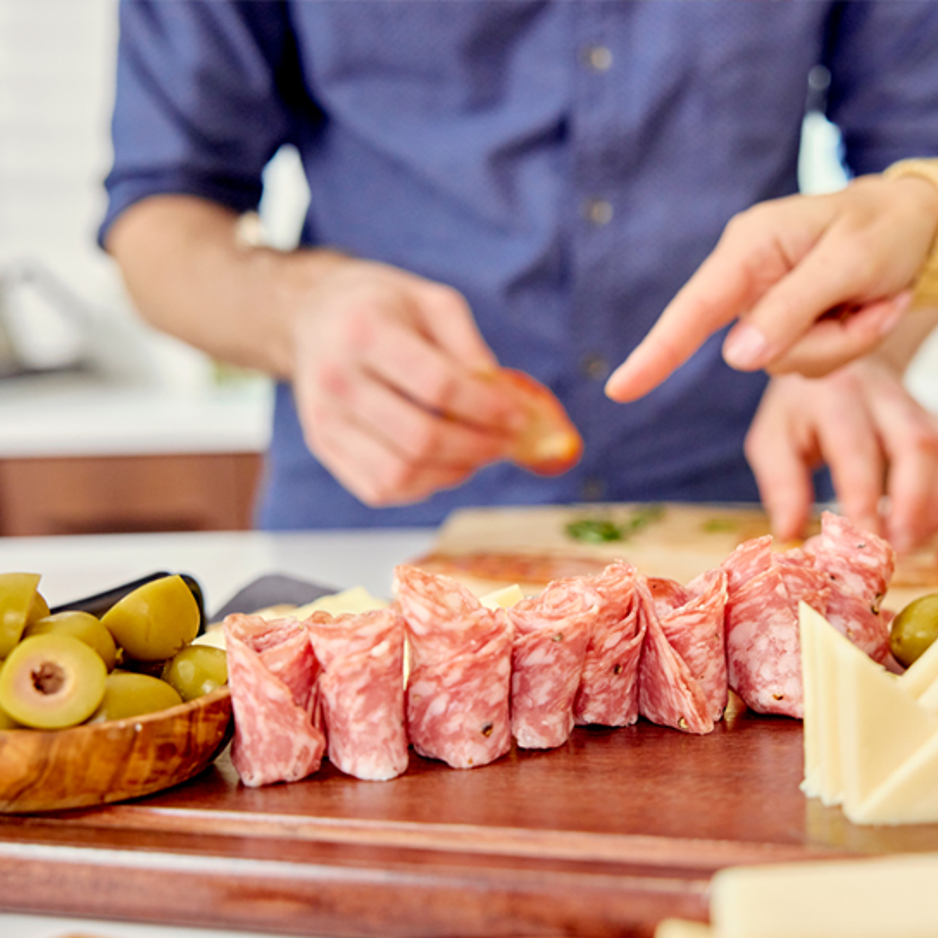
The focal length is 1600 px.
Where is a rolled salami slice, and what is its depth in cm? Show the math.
Pixel: (454, 671)
Opposite edges: (433, 573), (473, 766)
Span in the image = √((473 − 433)² + (766 − 573)²) = 197 px
True span ≈ 4.9 cm
Distance from the camera = focal length × true span / span in the image = 1600 × 4.9 / 197 = 39.8 cm
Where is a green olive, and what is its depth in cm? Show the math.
Pixel: (154, 619)
Opposite edges: (114, 638), (195, 599)
Span in the image = √((195 − 114)² + (638 − 599)²) = 90 px
True span ≈ 2.3 cm
Distance from the camera = focal length × true span / span in the image = 1600 × 2.3 / 90 = 40.9 cm
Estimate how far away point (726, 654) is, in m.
0.441
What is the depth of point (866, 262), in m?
0.524
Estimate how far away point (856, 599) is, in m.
0.449
